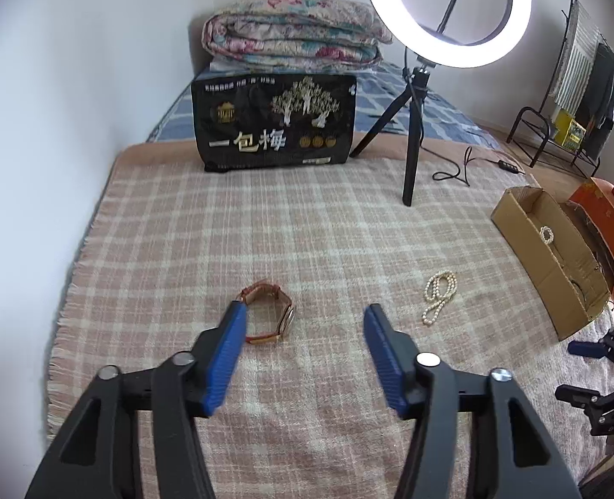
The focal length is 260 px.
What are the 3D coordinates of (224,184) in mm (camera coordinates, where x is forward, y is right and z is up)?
(360, -118, 93)

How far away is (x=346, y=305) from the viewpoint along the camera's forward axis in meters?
0.264

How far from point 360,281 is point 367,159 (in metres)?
0.249

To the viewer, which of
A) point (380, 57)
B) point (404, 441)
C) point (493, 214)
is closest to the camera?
point (404, 441)

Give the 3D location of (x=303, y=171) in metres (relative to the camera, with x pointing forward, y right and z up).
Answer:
(0.395, -0.005, 0.120)

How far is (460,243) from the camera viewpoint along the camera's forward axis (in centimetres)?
33.1

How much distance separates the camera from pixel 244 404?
0.192 metres

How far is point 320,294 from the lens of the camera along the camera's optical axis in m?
0.268

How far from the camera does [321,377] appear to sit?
0.215m

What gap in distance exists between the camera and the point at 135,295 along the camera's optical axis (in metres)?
0.239

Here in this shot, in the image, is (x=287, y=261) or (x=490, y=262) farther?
(x=490, y=262)

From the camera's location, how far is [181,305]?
241 millimetres

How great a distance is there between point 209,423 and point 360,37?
3.857 feet

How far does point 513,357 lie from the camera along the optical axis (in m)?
0.226

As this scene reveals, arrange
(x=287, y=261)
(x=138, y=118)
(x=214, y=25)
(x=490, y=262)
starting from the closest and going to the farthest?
(x=287, y=261) → (x=490, y=262) → (x=138, y=118) → (x=214, y=25)

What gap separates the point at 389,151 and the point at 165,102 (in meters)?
0.598

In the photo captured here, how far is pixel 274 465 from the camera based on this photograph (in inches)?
6.42

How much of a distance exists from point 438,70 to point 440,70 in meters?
0.022

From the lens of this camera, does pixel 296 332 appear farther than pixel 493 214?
No

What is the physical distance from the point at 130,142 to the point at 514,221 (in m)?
0.711

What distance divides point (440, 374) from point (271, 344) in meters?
0.188

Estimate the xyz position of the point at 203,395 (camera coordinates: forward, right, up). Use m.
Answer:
(0.064, -0.030, -0.043)

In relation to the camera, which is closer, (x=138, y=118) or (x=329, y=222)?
(x=329, y=222)
